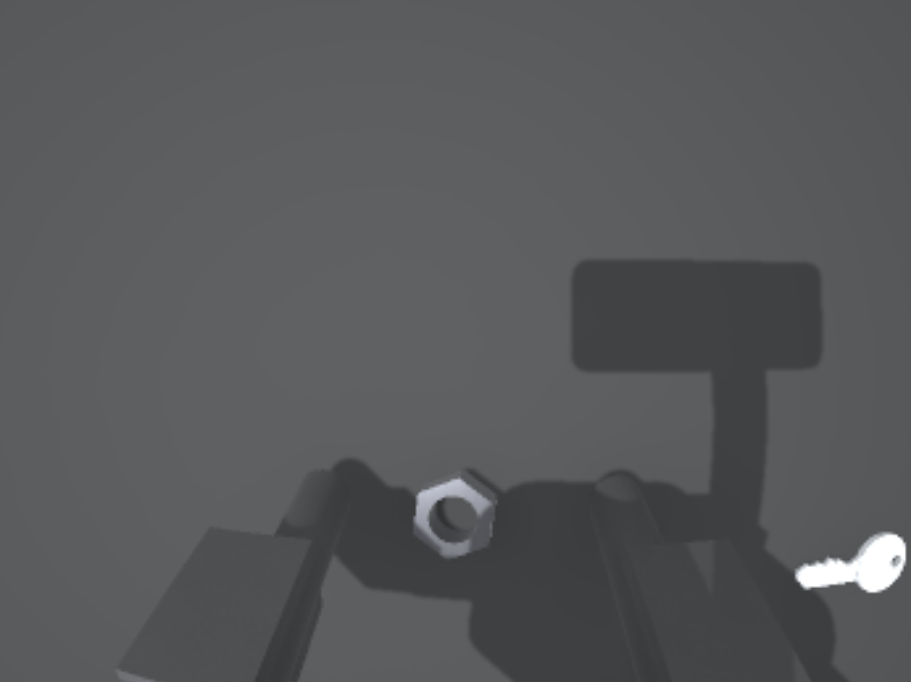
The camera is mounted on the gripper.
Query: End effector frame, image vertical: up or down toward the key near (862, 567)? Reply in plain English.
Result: Shift down, then it points at the key near (862, 567).
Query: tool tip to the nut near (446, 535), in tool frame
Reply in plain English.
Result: Should be 0.6 cm left, 1.1 cm down and 0.3 cm back.
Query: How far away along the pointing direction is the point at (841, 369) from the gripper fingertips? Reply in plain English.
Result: 0.6 cm.
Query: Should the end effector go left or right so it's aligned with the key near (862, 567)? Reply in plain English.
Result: Right.
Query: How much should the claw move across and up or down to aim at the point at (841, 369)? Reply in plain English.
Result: Adjust 10.4 cm right and 3.1 cm up.
